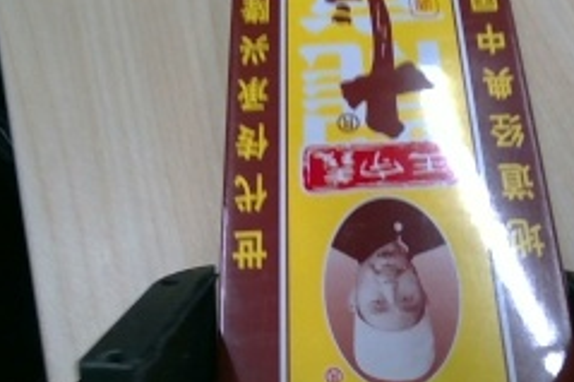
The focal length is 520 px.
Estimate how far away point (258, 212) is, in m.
0.088
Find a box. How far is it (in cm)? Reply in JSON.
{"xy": [399, 359], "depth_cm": 8.0}
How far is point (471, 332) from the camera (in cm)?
8.1
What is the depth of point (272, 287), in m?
0.084
